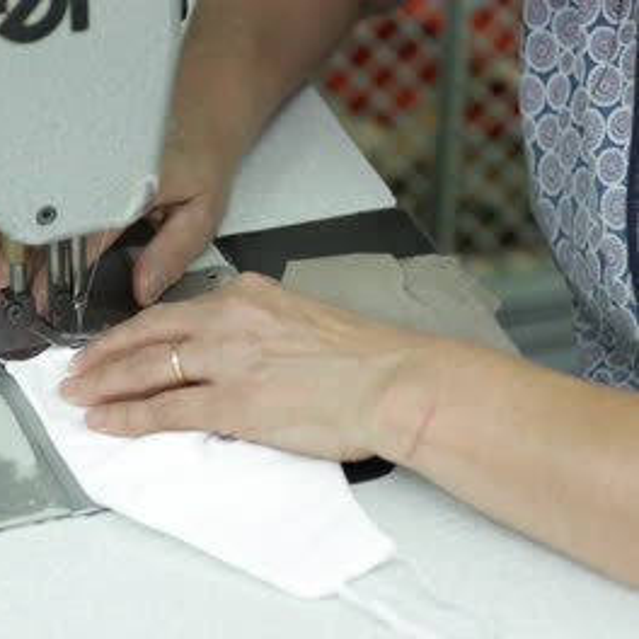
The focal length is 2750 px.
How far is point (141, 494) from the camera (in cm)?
124.3
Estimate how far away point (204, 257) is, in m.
1.420
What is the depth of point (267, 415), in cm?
126.8
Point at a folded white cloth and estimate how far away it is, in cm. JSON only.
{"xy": [216, 494], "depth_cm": 124.4}
